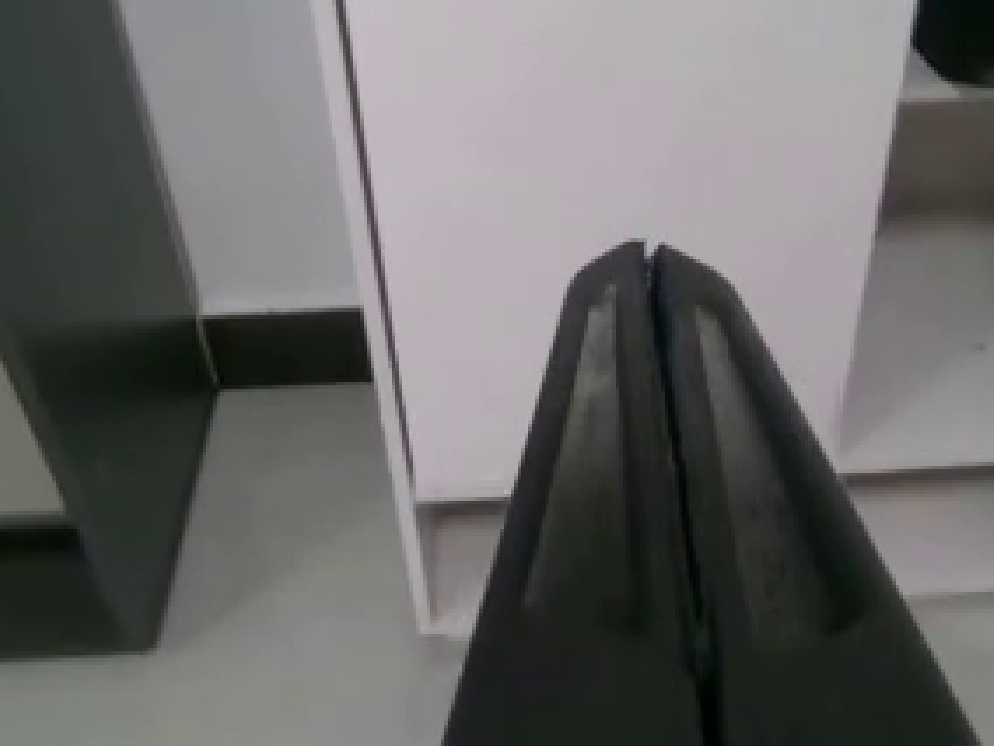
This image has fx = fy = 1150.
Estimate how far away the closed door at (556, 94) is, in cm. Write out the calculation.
Physical size ≈ 22.5 cm
Endpoints: (362, 94), (894, 94)
Size in pixels = 894 - 362 = 532 px
Depth = focal length × physical size / size in pixels = 1150 × 22.5 / 532 = 48.6 cm
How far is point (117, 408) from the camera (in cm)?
67.1
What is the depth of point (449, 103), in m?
0.478
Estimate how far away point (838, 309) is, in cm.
56.1
